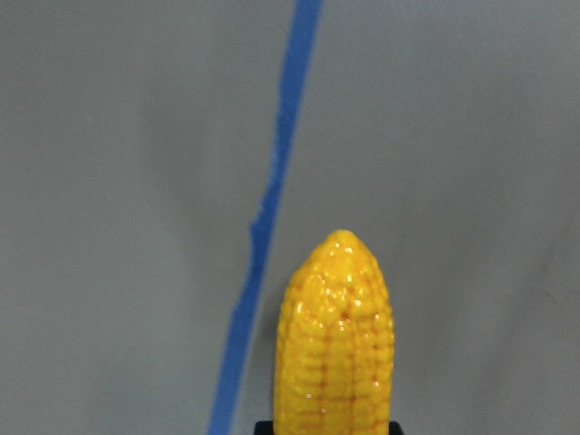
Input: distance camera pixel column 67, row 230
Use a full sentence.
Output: From the lens, pixel column 67, row 230 is about 18 cm away.
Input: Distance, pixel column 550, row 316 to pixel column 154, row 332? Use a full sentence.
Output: The straight-line distance between pixel column 550, row 316 and pixel column 154, row 332 is 18 cm.
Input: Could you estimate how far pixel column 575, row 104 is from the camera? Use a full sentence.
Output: The distance between the lens and pixel column 575, row 104 is 17 cm.
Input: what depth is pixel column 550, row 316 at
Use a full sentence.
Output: The camera sees pixel column 550, row 316 at a depth of 18 cm.
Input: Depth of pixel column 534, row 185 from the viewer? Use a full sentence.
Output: Measured from the camera, pixel column 534, row 185 is 17 cm away.
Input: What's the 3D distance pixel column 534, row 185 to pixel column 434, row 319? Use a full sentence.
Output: Measured in 3D, the distance from pixel column 534, row 185 to pixel column 434, row 319 is 7 cm.
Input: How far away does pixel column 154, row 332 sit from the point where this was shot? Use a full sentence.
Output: The photo places pixel column 154, row 332 at a depth of 19 cm.
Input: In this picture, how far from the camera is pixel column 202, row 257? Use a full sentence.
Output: The photo places pixel column 202, row 257 at a depth of 18 cm.
